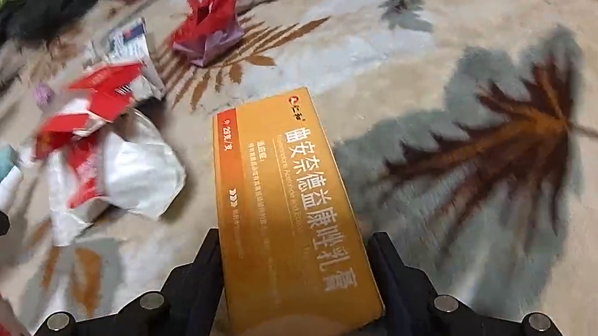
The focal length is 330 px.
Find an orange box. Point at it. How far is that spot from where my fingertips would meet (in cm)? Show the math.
Where the fingertips would meet: at (298, 243), depth ≈ 12.9 cm
Orange box: at (297, 270), depth ≈ 9.6 cm
Ahead = object depth - fingertip depth = 9.6 - 12.9 = -3.3 cm
Right of the fingertips ≈ -0.1 cm
Down from the fingertips ≈ -0.1 cm
Total distance = sqrt(ahead^2 + right^2 + down^2) = sqrt((-3.3)^2 + (-0.1)^2 + (-0.1)^2) = 3.3 cm
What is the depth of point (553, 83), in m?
0.122
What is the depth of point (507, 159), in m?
0.113
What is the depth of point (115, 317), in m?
0.070
